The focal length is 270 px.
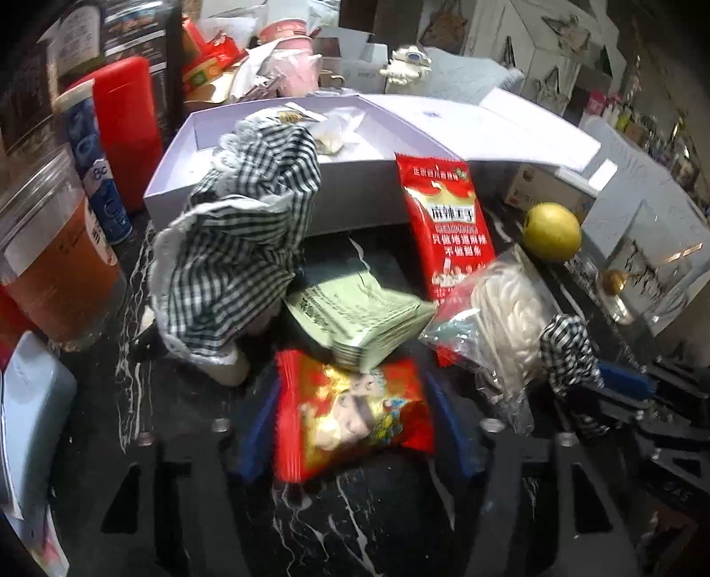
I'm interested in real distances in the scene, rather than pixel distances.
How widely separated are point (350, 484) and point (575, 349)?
13.1cm

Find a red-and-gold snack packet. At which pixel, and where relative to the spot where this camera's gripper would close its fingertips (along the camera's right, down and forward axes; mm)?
[351, 413], offset (-1, 8, -35)

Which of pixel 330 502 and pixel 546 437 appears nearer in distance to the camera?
pixel 330 502

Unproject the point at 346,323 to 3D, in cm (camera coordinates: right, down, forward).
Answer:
(-0.3, 1.0, 11.4)

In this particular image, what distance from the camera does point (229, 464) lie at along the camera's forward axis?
59 millimetres

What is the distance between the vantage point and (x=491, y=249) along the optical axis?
0.16 m

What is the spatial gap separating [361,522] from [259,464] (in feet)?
0.20

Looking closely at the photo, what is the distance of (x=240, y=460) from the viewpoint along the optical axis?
61 mm

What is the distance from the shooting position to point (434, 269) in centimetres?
14.5

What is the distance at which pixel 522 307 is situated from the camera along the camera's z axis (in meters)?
0.13

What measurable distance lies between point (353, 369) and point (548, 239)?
0.642 ft

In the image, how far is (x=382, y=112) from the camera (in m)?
0.25

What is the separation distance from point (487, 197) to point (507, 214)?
3.3cm

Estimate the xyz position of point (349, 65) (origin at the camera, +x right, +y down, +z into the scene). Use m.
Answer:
(-0.008, -0.494, 0.416)

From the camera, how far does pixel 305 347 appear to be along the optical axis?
0.13m

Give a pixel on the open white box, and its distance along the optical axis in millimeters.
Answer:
(177, 176), 183 millimeters

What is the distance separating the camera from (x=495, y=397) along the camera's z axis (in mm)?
120

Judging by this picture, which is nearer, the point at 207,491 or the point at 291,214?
the point at 207,491

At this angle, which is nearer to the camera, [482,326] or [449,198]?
[482,326]
